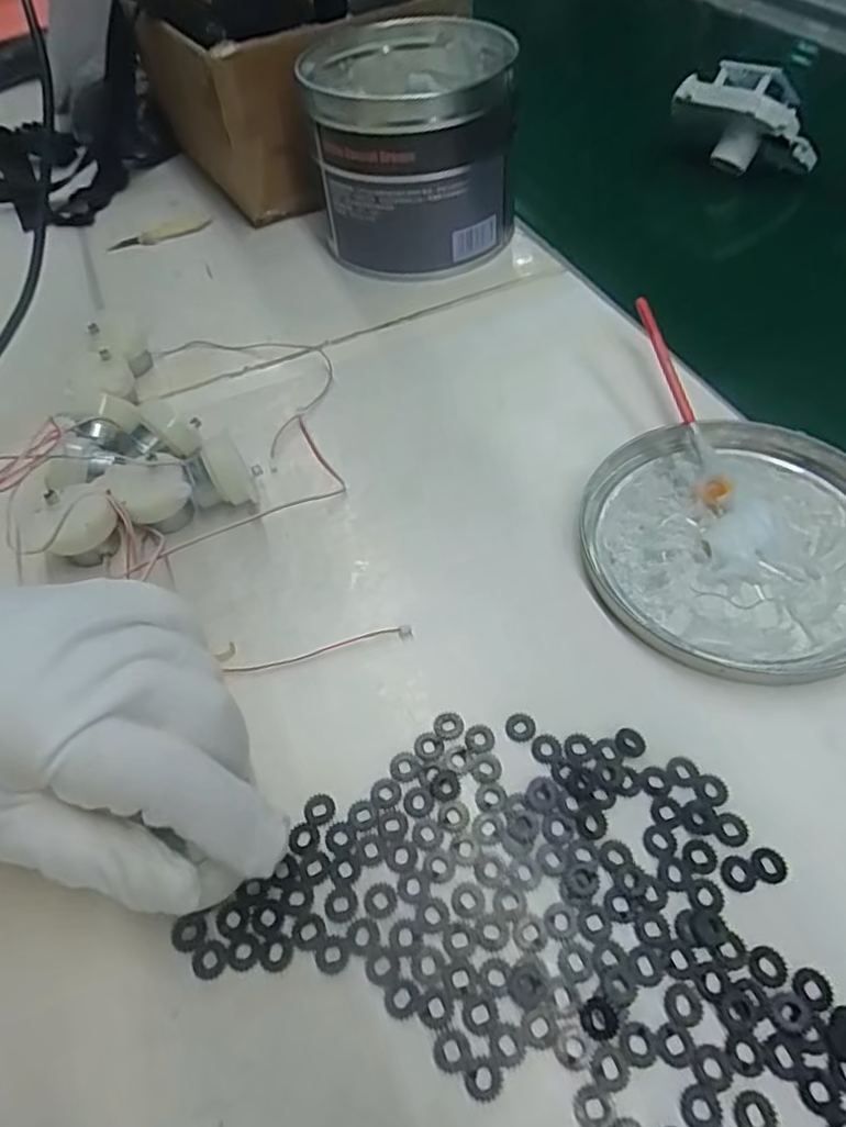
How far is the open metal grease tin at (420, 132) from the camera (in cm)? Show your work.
Opposite edges: (407, 18), (407, 279)
Physical span across the line of sight ≈ 16.7 cm
Span in the image = 279 − 18 = 261 px
Focal length ≈ 680 px
Distance = focal length × physical span ÷ span in the image = 680 × 16.7 ÷ 261 = 43.5 cm
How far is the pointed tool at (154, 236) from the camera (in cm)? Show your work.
Opposite edges: (108, 249), (211, 219)
Physical span across the line of sight ≈ 7.7 cm
Span in the image = √((211 − 108)² + (249 − 219)²) = 107 px
Distance = focal length × physical span ÷ span in the image = 680 × 7.7 ÷ 107 = 48.9 cm
